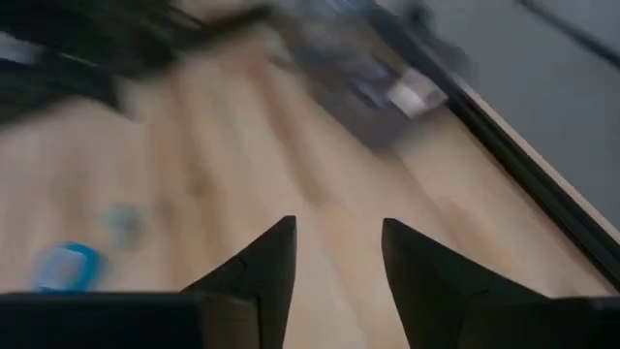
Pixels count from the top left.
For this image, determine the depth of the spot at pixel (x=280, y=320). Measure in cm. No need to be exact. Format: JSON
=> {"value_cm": 8}
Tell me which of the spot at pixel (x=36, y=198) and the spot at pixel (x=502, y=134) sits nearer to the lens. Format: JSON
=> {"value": "spot at pixel (x=502, y=134)"}
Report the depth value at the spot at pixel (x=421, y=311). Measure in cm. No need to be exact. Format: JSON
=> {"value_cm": 8}
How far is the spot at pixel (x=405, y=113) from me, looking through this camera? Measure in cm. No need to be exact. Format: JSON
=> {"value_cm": 39}
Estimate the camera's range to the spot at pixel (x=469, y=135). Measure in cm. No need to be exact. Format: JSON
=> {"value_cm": 39}
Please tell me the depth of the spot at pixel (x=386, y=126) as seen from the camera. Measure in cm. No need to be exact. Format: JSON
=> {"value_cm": 39}
